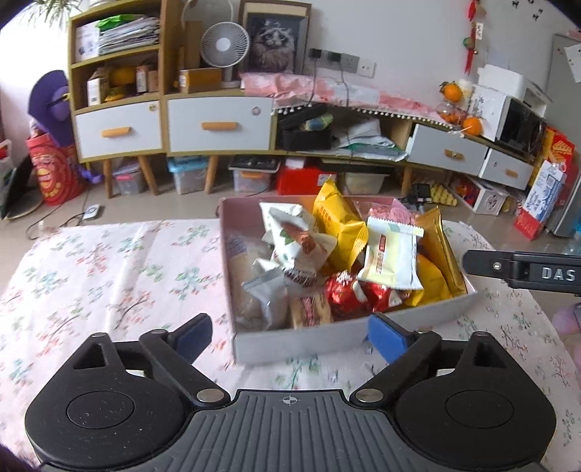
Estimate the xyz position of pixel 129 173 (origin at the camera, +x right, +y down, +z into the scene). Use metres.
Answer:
(-0.644, -0.309, 0.914)

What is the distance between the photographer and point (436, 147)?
3.161 feet

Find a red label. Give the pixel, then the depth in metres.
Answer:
[382, 253], 0.254 metres

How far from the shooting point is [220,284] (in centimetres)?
27.7

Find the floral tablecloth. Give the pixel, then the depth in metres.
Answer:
[109,272], 0.265 metres

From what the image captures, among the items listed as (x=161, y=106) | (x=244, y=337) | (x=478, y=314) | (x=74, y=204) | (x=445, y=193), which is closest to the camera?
(x=244, y=337)

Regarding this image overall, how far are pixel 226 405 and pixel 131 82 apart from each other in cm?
116.8

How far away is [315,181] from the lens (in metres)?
1.046

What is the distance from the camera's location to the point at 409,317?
218mm

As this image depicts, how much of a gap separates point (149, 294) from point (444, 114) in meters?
1.397

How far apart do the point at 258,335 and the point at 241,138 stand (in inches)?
33.42

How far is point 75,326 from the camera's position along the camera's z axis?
0.670ft

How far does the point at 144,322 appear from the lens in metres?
0.227

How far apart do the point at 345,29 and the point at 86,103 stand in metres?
1.101

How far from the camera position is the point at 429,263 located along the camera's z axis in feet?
0.854

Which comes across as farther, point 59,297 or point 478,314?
point 478,314

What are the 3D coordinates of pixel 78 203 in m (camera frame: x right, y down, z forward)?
(-0.918, -0.204, 0.895)

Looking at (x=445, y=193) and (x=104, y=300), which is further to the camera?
(x=445, y=193)

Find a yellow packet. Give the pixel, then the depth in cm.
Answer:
[337,221], 26.9 cm

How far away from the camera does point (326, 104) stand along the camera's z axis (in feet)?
2.786
